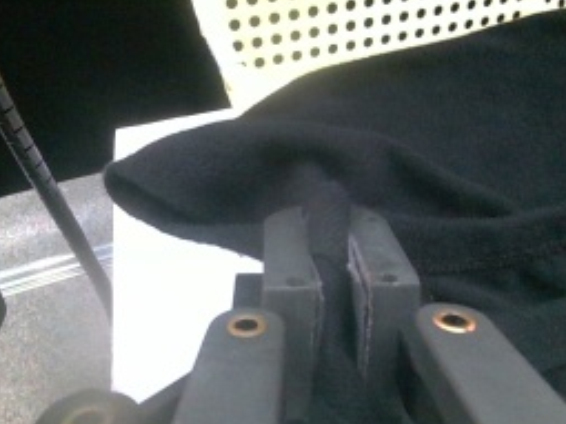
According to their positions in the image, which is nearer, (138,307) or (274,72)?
(138,307)

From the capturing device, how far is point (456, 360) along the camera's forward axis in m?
0.062

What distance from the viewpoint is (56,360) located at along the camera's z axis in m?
1.031

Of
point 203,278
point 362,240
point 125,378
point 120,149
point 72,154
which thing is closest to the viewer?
point 362,240

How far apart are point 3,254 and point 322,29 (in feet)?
4.121

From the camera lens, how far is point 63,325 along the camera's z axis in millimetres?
1103

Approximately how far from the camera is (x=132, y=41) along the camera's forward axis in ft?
3.581

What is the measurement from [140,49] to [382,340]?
1.155 meters

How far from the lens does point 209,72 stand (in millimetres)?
1188

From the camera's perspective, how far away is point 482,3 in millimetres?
394

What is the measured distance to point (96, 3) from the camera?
3.338 ft

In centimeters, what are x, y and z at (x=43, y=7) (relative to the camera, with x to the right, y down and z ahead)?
(-49.8, -42.4, 99.5)

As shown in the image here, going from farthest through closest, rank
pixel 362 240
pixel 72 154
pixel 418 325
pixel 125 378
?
pixel 72 154, pixel 125 378, pixel 362 240, pixel 418 325

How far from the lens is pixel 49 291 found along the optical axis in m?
1.187

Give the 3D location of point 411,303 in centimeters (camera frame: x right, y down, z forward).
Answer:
(2.1, 1.5, 7.8)

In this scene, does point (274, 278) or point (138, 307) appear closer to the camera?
point (274, 278)

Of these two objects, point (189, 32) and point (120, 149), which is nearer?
point (120, 149)

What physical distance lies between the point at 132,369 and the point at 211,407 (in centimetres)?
16.8

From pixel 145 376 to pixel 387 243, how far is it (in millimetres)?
150

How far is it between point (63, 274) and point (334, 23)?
3.582ft

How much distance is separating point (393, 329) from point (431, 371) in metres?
0.015

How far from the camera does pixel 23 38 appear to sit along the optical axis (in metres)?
1.029

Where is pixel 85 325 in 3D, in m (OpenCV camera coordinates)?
(-0.455, 0.261, 1.098)
